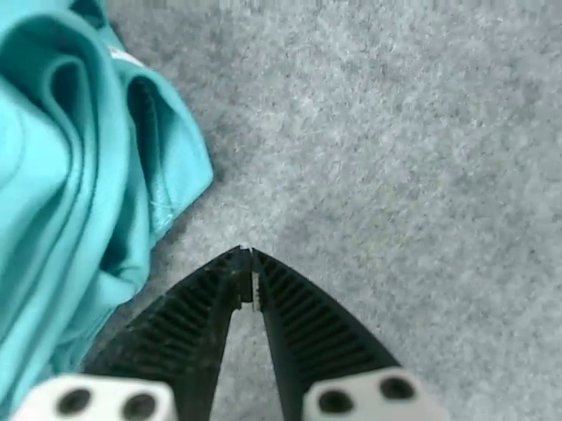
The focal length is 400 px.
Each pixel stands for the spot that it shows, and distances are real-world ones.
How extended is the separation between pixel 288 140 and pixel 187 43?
48 mm

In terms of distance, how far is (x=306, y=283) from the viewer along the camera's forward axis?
11.3cm

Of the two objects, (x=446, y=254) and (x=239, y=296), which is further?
(x=446, y=254)

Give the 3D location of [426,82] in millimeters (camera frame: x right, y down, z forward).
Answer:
(56, -45, 149)

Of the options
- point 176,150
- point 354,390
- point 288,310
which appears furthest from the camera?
point 176,150

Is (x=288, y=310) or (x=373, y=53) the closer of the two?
(x=288, y=310)

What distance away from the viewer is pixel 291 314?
101 millimetres

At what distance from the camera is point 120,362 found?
0.085m

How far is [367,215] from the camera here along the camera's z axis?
15.9 centimetres

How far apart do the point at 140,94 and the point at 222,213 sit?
0.050 meters

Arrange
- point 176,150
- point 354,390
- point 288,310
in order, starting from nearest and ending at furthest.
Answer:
point 354,390
point 288,310
point 176,150

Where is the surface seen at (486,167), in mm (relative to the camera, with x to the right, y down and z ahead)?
(85, -15, 161)

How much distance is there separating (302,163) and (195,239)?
0.050 meters

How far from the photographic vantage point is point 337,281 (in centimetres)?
16.4

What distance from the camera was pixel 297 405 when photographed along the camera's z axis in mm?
80

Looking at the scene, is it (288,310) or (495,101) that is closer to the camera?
(288,310)

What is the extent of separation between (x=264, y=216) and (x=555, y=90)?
125mm

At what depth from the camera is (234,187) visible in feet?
0.488

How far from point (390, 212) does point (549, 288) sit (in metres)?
0.087

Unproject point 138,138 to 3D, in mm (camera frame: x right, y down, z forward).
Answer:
(-47, -23, 137)

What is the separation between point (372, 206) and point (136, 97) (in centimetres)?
9.6

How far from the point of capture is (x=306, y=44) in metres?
0.140

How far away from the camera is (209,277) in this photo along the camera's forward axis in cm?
11.5
